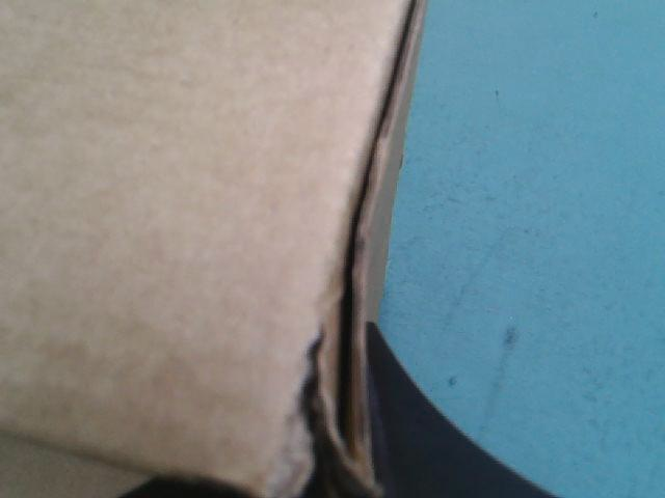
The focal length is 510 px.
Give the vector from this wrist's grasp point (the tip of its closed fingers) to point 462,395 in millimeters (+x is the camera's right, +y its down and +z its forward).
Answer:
(64, 53, 136)

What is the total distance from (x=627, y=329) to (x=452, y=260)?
94 mm

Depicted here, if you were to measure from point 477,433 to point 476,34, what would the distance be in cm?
24.1

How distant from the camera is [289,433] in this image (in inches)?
2.91

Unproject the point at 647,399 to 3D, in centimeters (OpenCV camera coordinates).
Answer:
(15.6, 8.6, 25.6)

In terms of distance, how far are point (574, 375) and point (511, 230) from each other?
8.0 cm

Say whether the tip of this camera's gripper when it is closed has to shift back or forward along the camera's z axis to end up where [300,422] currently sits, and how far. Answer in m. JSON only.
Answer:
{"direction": "back", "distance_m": 0.045}

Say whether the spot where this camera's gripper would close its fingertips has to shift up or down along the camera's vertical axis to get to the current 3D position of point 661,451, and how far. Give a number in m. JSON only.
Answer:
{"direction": "down", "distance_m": 0.077}

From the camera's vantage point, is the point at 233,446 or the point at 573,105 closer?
the point at 233,446

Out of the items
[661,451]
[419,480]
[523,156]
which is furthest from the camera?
[523,156]

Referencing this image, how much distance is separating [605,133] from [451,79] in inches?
3.78

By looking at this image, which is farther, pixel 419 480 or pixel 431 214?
pixel 431 214

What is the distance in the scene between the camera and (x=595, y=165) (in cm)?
30.0

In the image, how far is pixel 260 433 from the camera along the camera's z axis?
0.074m

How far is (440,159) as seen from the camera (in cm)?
30.4

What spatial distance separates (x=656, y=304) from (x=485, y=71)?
16.6cm

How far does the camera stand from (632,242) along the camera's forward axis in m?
0.284

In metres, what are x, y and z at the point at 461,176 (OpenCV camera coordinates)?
(0.076, -0.028, 0.300)

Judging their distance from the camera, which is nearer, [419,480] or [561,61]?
[419,480]

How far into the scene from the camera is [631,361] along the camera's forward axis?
26.2 centimetres

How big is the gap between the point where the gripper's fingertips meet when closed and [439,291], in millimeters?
165

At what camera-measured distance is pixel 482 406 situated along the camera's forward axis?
257mm

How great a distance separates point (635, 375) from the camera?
0.852 feet

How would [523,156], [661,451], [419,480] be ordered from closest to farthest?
1. [419,480]
2. [661,451]
3. [523,156]

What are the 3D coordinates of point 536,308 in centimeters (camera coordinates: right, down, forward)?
(10.8, 4.4, 27.3)

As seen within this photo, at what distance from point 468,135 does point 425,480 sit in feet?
0.887

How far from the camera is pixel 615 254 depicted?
28.2 centimetres
